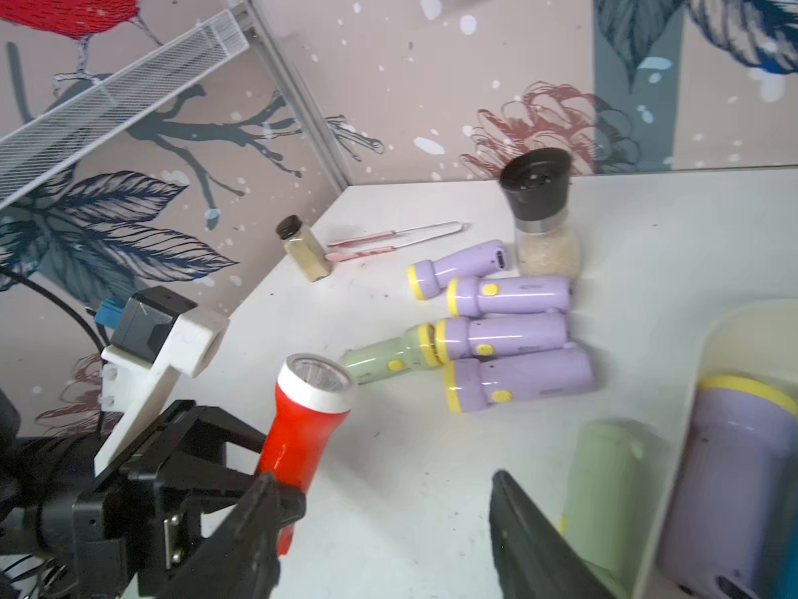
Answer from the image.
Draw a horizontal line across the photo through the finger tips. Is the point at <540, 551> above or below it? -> The point at <540, 551> appears below the finger tips in the photo.
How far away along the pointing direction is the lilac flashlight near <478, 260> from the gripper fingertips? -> 12.6 inches along the approach axis.
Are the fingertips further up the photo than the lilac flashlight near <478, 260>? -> No.
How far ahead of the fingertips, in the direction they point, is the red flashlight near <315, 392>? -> 3.2 inches from the fingertips.
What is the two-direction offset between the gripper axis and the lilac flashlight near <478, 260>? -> The alignment correction needed for the lilac flashlight near <478, 260> in the tool frame is 4.4 inches to the right and 2.3 inches down.
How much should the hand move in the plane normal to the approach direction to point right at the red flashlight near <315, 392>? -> To line the gripper up with the red flashlight near <315, 392> in its own frame, it should move 1.6 inches to the left and 1.6 inches down.
